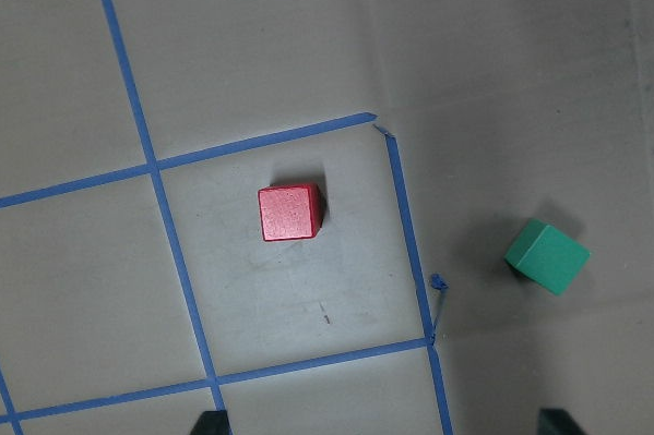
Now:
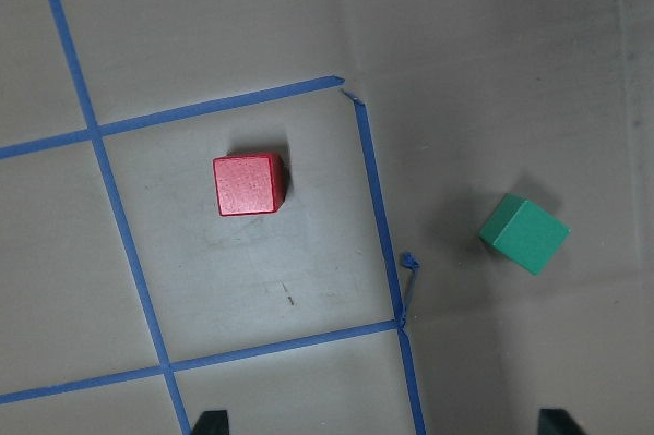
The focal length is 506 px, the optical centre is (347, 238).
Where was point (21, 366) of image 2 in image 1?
[83, 378]
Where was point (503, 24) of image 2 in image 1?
[524, 62]
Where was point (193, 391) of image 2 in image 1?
[237, 404]
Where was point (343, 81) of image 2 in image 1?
[375, 117]
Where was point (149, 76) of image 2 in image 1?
[201, 117]
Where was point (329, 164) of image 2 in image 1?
[362, 192]
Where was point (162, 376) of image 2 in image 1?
[208, 389]
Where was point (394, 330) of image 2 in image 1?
[424, 348]
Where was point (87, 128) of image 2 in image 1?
[147, 163]
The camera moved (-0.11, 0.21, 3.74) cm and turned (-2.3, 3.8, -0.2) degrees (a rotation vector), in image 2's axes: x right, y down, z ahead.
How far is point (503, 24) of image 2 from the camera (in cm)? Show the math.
Same point in image 1: (524, 62)
Lens distortion: small
Without the rotation = (524, 62) rotated by (2.3, -3.8, 0.2) degrees = (490, 43)
Shift in y = 43 − 24 = 19 px
Pixels from centre = 43 − 238 = -195 px
Depth = (focal length × move down − pixels from centre × move ahead) / shift = (506 × 0.21 − (-195) × 3.74) / 19 = (106.26 − (-729.3)) / 19 = 835.56 / 19 = 44.0 cm
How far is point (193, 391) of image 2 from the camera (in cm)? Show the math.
Same point in image 1: (237, 404)
Lens distortion: small
Without the rotation = (237, 404) rotated by (2.3, -3.8, 0.2) degrees = (202, 384)
Shift in x = 202 − 193 = 9 px, too small to triangulate
Depth ≈ 51.6 cm
